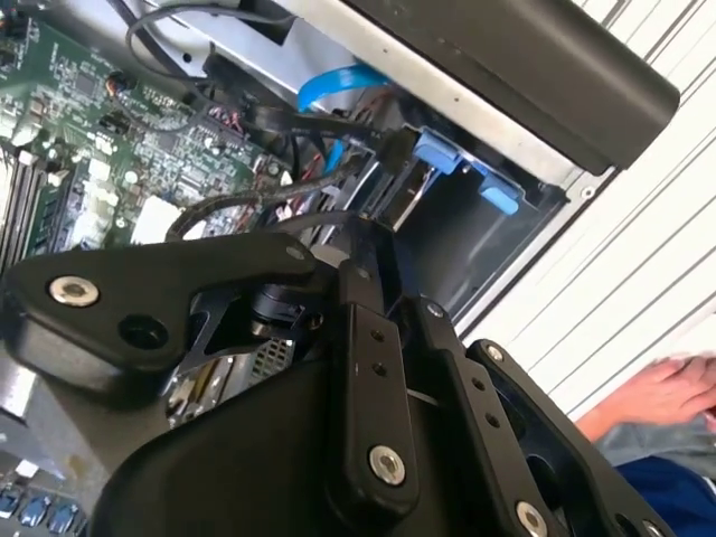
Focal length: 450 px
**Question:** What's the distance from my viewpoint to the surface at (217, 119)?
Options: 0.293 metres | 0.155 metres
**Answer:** 0.293 metres

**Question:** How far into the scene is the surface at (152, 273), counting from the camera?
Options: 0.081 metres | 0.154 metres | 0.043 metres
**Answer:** 0.081 metres

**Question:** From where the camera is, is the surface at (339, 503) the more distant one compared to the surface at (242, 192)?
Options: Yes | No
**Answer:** No

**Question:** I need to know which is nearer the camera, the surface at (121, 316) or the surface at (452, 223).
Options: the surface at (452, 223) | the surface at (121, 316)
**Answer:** the surface at (121, 316)

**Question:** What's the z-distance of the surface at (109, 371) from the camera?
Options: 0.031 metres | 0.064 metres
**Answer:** 0.064 metres

